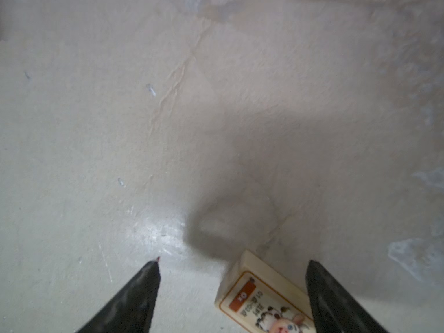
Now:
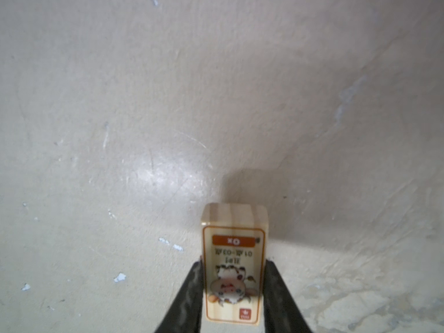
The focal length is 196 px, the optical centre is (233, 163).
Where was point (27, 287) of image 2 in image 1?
out of view
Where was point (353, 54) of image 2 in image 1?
[260, 223]
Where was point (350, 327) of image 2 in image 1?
out of view
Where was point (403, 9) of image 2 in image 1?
[290, 198]
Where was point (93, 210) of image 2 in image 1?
[61, 327]
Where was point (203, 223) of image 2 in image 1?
moved
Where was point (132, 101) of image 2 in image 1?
[101, 243]
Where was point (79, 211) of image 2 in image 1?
[49, 326]
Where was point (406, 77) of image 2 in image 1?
[302, 240]
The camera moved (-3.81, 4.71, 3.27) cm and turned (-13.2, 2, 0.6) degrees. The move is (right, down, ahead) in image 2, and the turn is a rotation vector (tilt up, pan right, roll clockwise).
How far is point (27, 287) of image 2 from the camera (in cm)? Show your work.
Same point in image 1: out of view, so can't triangulate
Depth ≈ 14.7 cm
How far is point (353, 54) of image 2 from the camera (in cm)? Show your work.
Same point in image 1: (260, 223)
Lens distortion: small, but non-square pixels can throw off triangulation
Depth ≈ 8.0 cm
